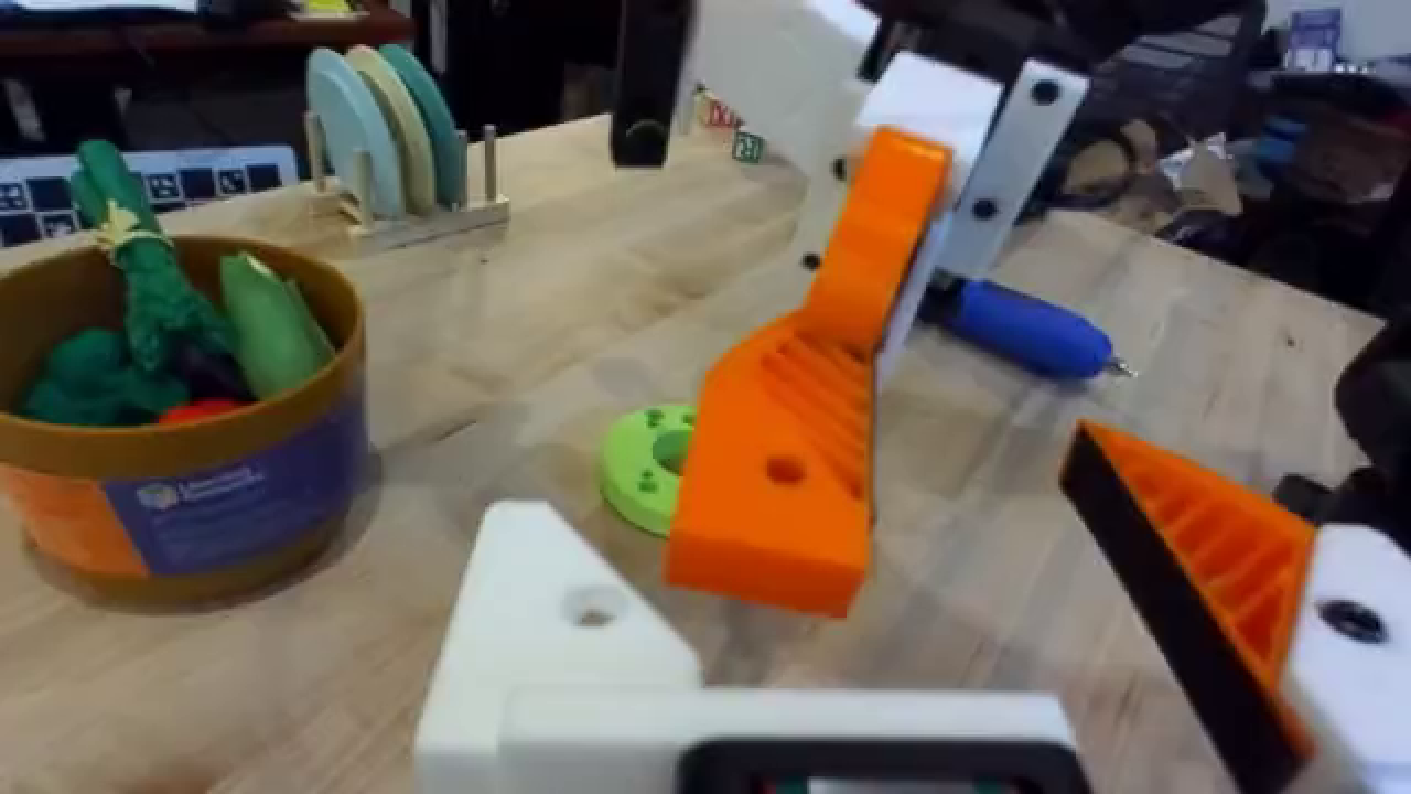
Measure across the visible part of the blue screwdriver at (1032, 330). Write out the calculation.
Physical size ≈ 4.5 cm
Edges: (1020, 364), (1043, 302)
Size in the image = √((1043 − 1020)² + (364 − 302)²) = 66 px
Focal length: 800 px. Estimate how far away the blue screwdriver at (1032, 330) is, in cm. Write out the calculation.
Depth = focal length × physical size ÷ size in the image = 800 × 4.5 ÷ 66 = 54.5 cm
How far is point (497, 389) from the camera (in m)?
0.461
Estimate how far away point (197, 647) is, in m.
0.303
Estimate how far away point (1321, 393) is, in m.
0.626
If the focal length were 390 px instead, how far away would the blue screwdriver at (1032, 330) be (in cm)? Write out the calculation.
Depth = focal length × physical size ÷ size in the image = 390 × 4.5 ÷ 66 = 26.6 cm
